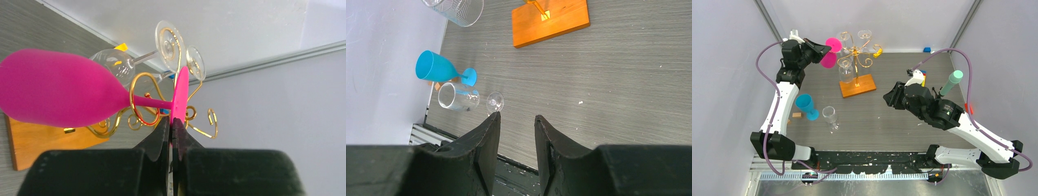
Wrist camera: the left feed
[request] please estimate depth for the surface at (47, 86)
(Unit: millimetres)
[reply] 125 mm
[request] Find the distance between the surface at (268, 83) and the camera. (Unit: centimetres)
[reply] 83.2 cm
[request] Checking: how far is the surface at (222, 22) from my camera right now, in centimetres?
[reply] 57.0 cm
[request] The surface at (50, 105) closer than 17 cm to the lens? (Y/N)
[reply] Y
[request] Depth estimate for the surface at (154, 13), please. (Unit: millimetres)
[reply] 519 mm
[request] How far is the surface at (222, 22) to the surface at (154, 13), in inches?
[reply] 8.7 in
